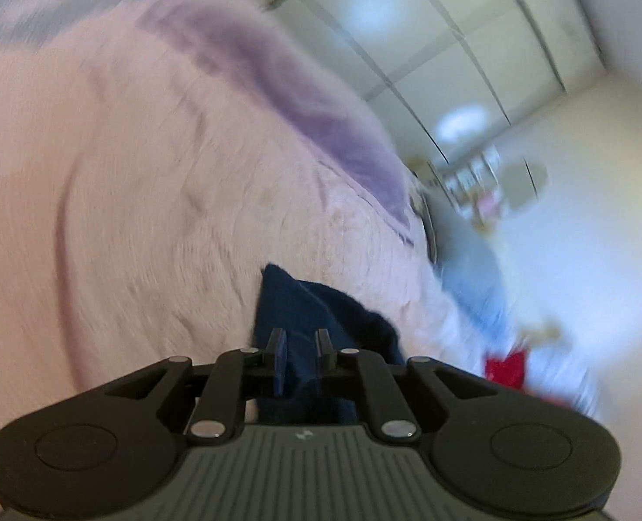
- what depth is point 452,60 at
- 171.3 cm
- what depth is point 453,56 at
- 168.8 cm
- what depth is point 93,45 at
- 24.2 cm
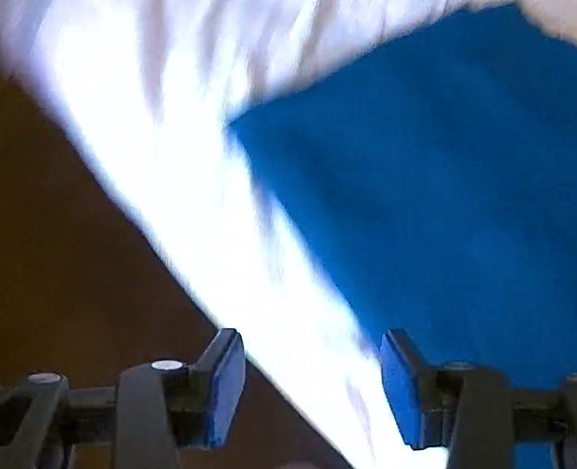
- what depth is point 458,185 at
- 38.0 cm
- what depth is point 251,224 at
- 41.3 cm
- what depth is point 262,108 at
- 43.2 cm
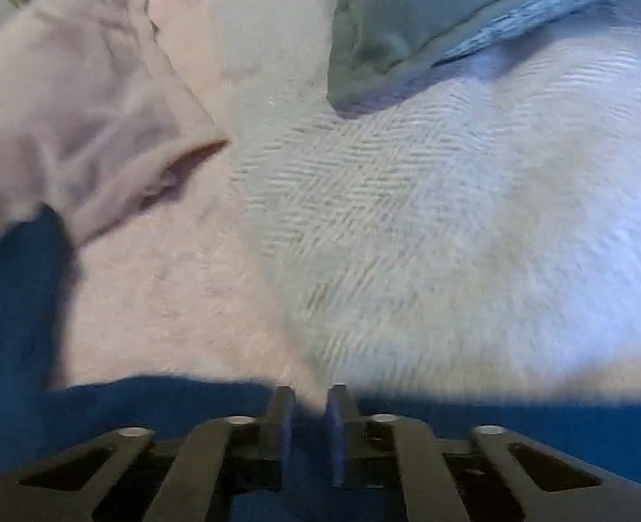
- what depth is point 90,157 at
- 26.4 cm
- what depth is point 28,150 at
- 26.5 cm
- what depth is point 118,449 at
- 7.8 cm
